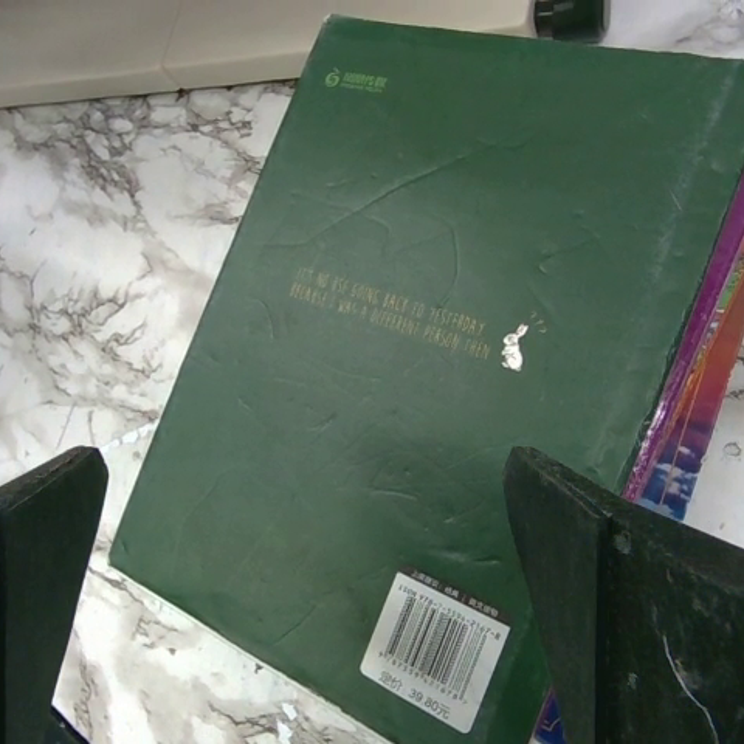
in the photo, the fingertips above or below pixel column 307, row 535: Above
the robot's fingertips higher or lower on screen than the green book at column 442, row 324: Lower
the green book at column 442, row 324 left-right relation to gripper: Right
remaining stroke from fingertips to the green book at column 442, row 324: 0.063 m
